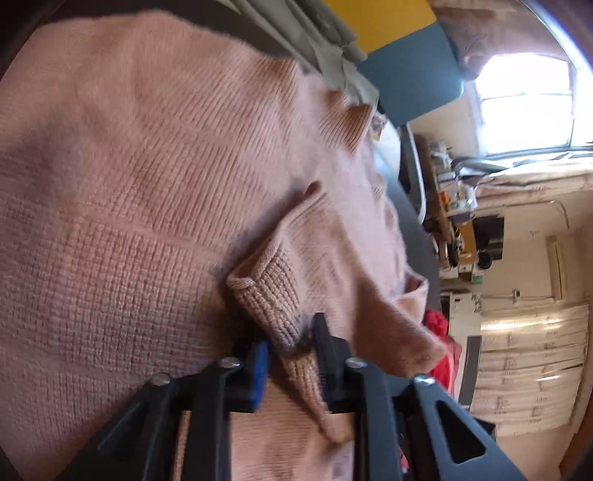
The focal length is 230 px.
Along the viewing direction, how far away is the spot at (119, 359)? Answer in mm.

around 64 millimetres

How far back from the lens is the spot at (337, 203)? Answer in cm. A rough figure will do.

around 18 centimetres

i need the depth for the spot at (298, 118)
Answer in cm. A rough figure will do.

around 15 centimetres

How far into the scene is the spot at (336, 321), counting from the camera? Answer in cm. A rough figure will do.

around 15 centimetres

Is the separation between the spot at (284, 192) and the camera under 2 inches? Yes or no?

no

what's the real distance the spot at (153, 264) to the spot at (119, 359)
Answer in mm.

around 42 millimetres

